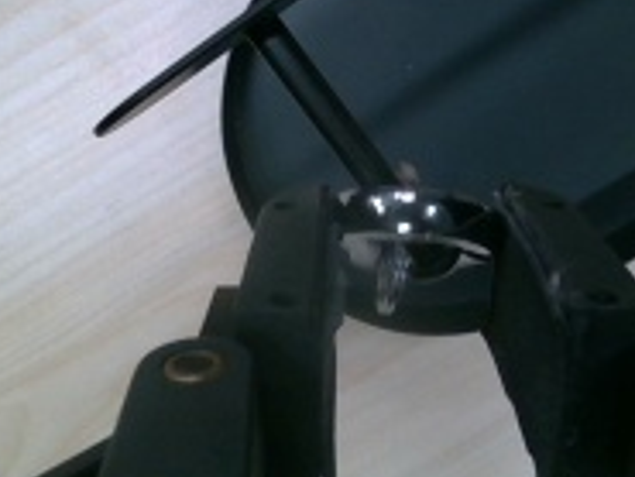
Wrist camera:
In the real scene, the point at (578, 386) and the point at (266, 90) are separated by 21.4 cm, point to point.
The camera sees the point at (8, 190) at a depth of 28.5 cm.
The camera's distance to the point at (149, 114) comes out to 27.7 cm.
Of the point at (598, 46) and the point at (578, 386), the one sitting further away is the point at (598, 46).
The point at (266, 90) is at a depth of 27.2 cm.
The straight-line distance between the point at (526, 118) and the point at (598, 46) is 3.6 cm.
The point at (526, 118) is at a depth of 27.2 cm.
